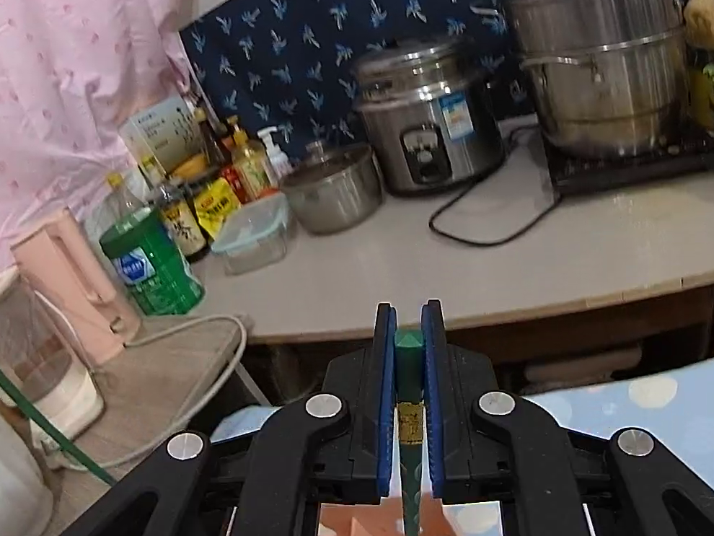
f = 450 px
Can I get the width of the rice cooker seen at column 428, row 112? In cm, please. Best guess: 22.4 centimetres.
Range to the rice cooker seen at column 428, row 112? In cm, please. Approximately 72.2 centimetres.
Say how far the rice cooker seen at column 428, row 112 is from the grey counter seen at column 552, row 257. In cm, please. The distance is about 32.0 centimetres.
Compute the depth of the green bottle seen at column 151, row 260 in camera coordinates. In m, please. 0.643 metres, roughly.
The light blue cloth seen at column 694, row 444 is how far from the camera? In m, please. About 0.279 metres from the camera.
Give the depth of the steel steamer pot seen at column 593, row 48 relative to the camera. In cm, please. Looks like 52.5 centimetres.
